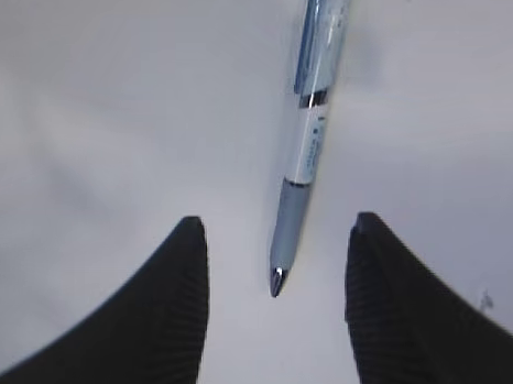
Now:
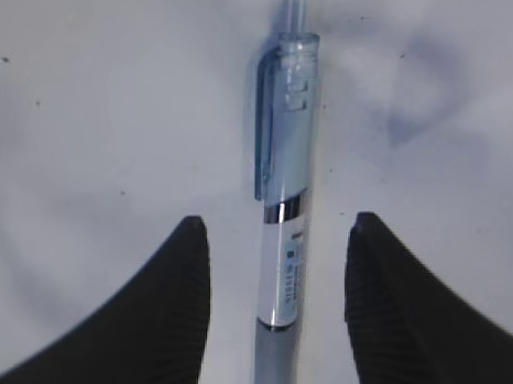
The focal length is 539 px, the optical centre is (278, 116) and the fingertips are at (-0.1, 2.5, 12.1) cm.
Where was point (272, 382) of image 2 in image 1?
[287, 232]
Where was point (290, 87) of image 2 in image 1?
[331, 10]
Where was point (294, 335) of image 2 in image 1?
[308, 194]
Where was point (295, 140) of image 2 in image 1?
[329, 49]
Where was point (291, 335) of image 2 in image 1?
[306, 193]
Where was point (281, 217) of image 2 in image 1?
[310, 104]
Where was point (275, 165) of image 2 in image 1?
[312, 66]
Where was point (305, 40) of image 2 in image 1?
out of view
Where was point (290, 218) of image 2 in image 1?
[317, 105]
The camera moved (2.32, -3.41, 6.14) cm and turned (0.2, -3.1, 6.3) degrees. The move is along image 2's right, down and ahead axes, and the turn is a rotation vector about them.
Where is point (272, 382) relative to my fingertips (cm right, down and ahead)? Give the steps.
In image 1: (287, 232)
Lens distortion: small
Corrected for the turn = (287, 232) rotated by (-0.2, 3.1, -6.3) degrees = (329, 231)
Shift in y = 231 - 382 = -151 px
Pixels from centre = 231 - 116 = 115 px
Depth = (focal length × move down - pixels from centre × move ahead) / shift = (539 × (-3.41) - 115 × 6.14) / (-151) = (-1837.99 - 706.1) / (-151) = -2544.09 / (-151) = 16.8 cm
Right of the camera = (x - centre x) × depth / focal length = (272 - 278) × 16.8 / 539 = -0.2 cm
Down from the camera = (y - centre y) × depth / focal length = (382 - 116) × 16.8 / 539 = 8.3 cm
From the fingertips = (right, down, depth) - fingertips = (-0.2, 8.3, 16.8) - (-0.1, 2.5, 12.1) = (-0.1, 5.8, 4.7) cm
Would the fingertips close on that exact spot? no
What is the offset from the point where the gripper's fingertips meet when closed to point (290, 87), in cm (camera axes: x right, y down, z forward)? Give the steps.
In image 1: (331, 10)
Lens distortion: small
Corrected for the turn = (331, 10) rotated by (-0.2, 3.1, -6.3) degrees = (349, 4)
Shift in y = 4 - 87 = -83 px
Pixels from centre = 4 - 116 = -112 px
Depth = (focal length × move down - pixels from centre × move ahead) / shift = (539 × (-3.41) - (-112) × 6.14) / (-83) = (-1837.99 - (-687.68)) / (-83) = -1150.31 / (-83) = 13.9 cm
Right of the camera = (x - centre x) × depth / focal length = (290 - 278) × 13.9 / 539 = 0.3 cm
Down from the camera = (y - centre y) × depth / focal length = (87 - 116) × 13.9 / 539 = -0.7 cm
From the fingertips = (right, down, depth) - fingertips = (0.3, -0.7, 13.9) - (-0.1, 2.5, 12.1) = (0.4, -3.2, 1.8) cm
Would the fingertips close on that exact spot? no
